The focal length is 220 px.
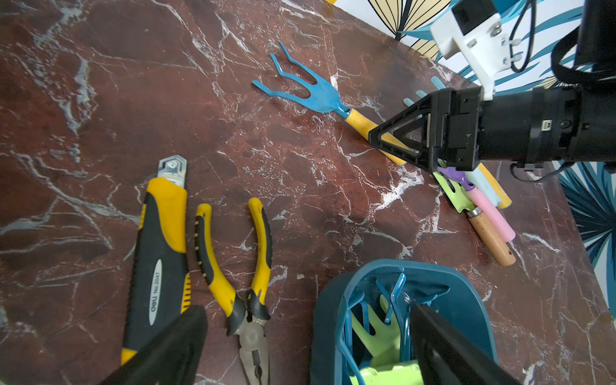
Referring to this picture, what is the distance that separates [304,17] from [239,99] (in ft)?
0.606

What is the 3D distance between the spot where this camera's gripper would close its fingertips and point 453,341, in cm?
5.4

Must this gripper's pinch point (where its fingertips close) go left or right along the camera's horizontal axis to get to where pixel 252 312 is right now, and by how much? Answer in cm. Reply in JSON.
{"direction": "left", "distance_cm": 4.3}

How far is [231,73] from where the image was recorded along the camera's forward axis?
0.242 metres

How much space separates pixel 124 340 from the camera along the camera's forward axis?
134 mm

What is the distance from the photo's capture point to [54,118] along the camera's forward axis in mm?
166

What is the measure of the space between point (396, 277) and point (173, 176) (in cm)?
22.0

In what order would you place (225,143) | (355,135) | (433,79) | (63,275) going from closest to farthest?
(63,275)
(225,143)
(355,135)
(433,79)

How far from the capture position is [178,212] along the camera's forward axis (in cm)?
16.8

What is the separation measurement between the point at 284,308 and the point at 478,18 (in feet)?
0.961

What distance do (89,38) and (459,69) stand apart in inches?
23.79

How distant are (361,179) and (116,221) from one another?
24.3 centimetres

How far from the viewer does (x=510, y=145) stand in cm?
18.5

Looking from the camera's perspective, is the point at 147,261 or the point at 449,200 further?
the point at 449,200

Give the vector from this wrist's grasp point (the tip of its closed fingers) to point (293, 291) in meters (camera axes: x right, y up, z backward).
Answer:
(-0.013, -0.036, -0.106)

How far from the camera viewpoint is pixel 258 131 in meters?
0.234

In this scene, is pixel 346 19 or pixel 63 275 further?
pixel 346 19

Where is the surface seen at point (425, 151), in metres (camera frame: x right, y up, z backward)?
(0.111, 0.035, -0.201)

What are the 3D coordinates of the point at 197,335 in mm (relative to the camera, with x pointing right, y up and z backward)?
(-45, -55, -89)

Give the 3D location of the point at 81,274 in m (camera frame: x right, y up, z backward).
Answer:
(-0.155, -0.053, -0.148)

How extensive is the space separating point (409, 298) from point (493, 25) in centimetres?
24.7

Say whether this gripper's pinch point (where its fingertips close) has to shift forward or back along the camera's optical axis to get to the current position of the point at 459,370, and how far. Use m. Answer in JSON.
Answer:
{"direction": "back", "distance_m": 0.029}

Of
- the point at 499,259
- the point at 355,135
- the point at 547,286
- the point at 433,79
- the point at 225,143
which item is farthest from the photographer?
the point at 547,286

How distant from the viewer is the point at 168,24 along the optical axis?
0.228m

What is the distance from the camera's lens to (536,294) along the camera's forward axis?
35.9 cm

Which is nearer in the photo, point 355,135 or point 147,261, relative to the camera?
point 147,261

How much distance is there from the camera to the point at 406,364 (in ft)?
0.501
